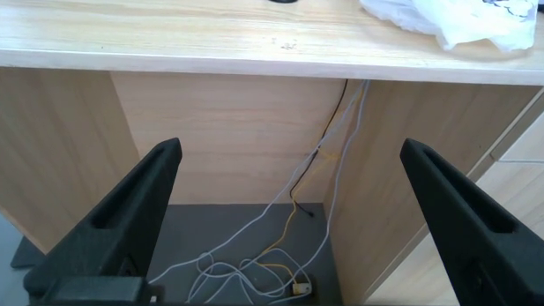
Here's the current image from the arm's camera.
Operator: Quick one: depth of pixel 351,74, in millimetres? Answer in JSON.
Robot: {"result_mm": 303}
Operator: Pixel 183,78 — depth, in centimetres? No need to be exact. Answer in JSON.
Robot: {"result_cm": 84}
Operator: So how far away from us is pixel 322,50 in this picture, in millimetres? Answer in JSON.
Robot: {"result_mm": 317}
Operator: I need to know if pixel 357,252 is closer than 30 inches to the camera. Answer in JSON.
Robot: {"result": false}
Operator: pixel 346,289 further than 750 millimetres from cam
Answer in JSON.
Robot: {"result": true}
